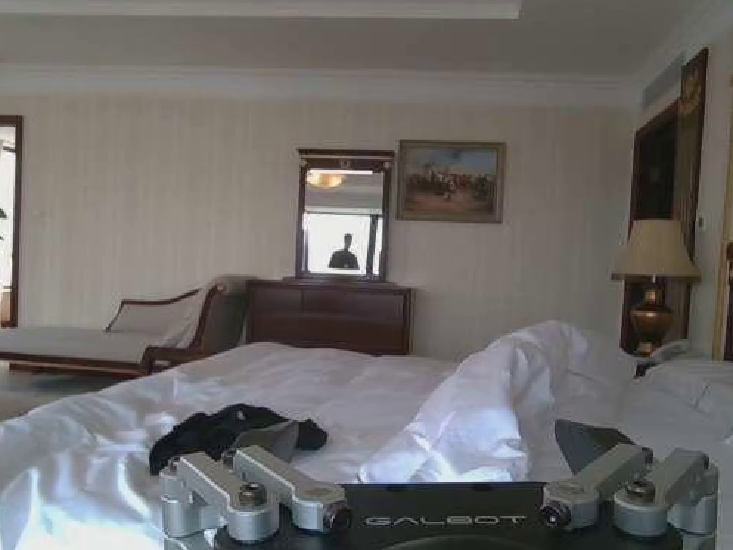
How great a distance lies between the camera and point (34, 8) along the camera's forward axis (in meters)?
3.723

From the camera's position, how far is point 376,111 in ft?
14.554

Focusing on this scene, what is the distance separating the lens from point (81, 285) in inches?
186.97

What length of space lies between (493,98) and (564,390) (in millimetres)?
3469

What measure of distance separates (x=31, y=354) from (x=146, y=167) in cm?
163.2

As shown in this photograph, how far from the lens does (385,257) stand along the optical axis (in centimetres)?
438.7

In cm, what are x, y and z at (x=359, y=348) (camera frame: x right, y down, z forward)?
(-4.6, 50.6, 396.1)

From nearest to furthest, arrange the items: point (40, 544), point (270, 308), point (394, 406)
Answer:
point (40, 544) → point (394, 406) → point (270, 308)

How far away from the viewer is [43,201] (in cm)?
480.2

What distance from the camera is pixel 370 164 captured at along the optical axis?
14.404 feet

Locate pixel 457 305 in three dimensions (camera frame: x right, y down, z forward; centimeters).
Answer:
(69.0, 23.5, 433.7)

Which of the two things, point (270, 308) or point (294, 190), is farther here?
point (294, 190)

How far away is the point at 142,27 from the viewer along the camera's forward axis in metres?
3.872

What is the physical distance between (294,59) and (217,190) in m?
1.150

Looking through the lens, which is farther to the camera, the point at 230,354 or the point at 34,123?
the point at 34,123

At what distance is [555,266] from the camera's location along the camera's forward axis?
166.86 inches

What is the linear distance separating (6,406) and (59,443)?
120.25 inches
